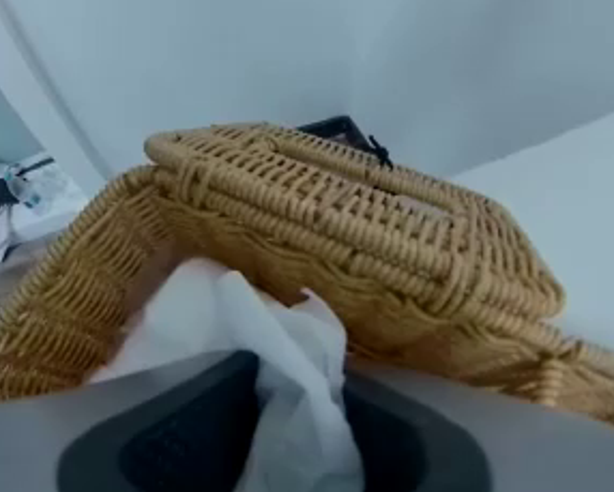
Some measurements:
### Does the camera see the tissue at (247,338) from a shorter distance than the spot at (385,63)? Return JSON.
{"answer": true}

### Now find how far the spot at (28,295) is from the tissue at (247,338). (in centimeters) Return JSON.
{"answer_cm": 8.7}

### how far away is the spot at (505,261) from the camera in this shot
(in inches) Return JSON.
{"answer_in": 4.4}

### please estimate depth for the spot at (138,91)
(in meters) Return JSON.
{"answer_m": 0.814}

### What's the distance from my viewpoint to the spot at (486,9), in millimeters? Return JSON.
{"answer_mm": 502}

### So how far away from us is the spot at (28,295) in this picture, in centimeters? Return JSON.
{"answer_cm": 10.1}

